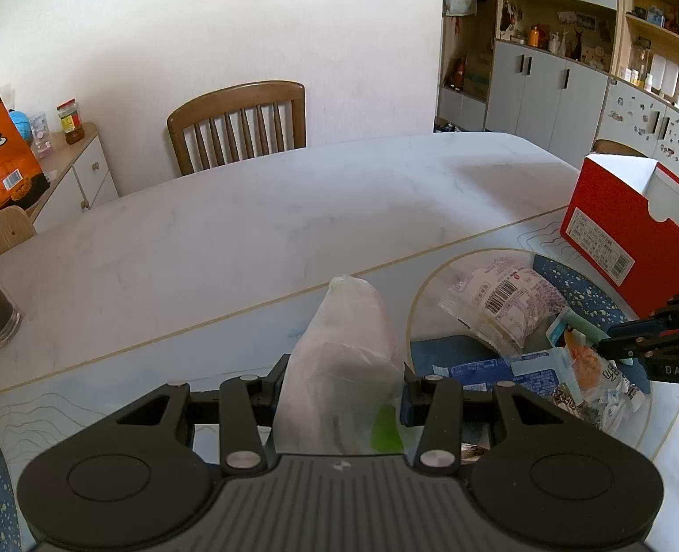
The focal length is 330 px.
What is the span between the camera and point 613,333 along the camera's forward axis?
206mm

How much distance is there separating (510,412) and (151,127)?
1154mm

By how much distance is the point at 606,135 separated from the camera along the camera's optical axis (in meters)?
1.39

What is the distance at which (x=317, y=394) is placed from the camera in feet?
0.29

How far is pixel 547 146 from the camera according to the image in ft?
6.15

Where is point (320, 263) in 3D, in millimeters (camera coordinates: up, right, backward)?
(12, -18, -308)

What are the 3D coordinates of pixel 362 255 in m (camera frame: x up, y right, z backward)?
(0.020, 0.022, -0.317)

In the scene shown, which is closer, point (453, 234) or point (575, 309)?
point (575, 309)

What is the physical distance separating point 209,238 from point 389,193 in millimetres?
222

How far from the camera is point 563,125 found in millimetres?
1669

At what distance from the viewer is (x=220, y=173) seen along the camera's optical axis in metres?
0.46

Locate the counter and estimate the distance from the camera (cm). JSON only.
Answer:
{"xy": [256, 236], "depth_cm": 34.1}

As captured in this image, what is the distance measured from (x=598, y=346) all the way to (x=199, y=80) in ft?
3.73

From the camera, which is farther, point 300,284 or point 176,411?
point 300,284

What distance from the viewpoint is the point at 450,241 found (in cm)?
33.2

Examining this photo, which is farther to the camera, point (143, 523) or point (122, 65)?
point (122, 65)

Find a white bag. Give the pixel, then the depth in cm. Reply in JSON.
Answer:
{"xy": [344, 355], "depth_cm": 9.3}

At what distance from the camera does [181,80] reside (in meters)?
0.82

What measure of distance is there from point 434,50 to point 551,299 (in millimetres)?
1272
